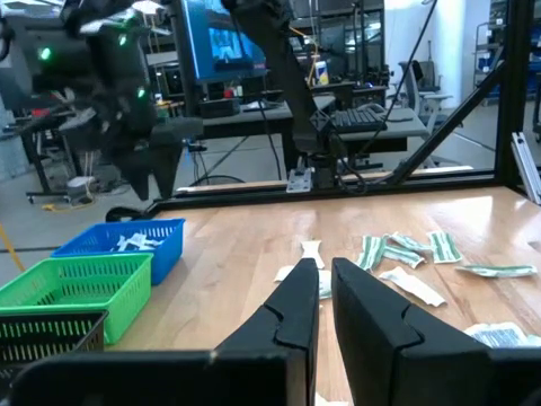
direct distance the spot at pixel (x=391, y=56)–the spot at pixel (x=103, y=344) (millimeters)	3634
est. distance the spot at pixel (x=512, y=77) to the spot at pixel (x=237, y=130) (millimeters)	786
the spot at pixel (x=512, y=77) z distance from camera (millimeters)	632
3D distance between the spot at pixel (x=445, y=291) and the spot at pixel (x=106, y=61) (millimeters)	453
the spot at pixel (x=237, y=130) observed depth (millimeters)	1202
